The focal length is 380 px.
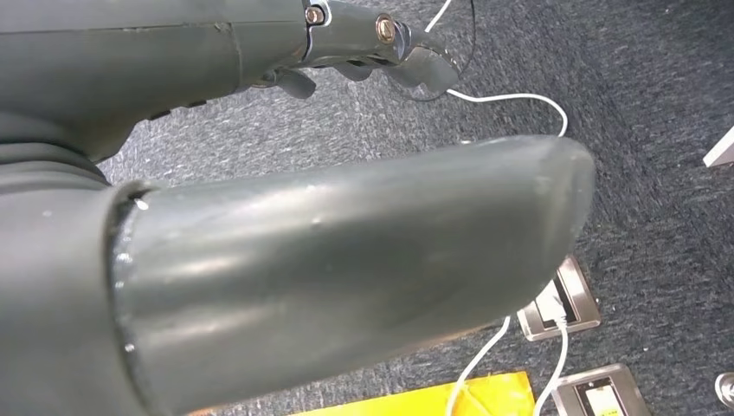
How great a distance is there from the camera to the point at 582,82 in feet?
2.068

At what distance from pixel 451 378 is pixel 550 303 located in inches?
7.09

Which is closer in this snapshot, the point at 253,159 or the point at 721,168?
the point at 721,168

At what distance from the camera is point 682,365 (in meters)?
0.483

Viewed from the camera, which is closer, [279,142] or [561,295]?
[561,295]

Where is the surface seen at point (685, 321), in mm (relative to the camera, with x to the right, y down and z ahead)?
(425, 147, 495)

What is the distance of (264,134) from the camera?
76.6 centimetres

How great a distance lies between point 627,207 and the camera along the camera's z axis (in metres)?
0.552

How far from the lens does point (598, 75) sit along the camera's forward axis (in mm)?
628

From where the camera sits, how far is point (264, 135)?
2.509 feet

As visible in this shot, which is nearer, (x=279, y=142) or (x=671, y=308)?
(x=671, y=308)

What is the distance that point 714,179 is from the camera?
1.764 ft

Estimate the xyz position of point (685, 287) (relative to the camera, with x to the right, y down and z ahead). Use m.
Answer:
(0.434, 0.104, 0.506)

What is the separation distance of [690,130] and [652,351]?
338 mm

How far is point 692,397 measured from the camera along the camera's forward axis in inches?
18.57

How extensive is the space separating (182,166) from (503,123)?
0.643 metres

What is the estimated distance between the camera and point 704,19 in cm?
61.7

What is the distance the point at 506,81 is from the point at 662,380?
1.655 feet

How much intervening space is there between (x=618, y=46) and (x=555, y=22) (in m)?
0.115

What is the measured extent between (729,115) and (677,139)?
0.263 feet

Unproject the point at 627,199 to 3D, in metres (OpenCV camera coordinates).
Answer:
(0.389, -0.017, 0.556)
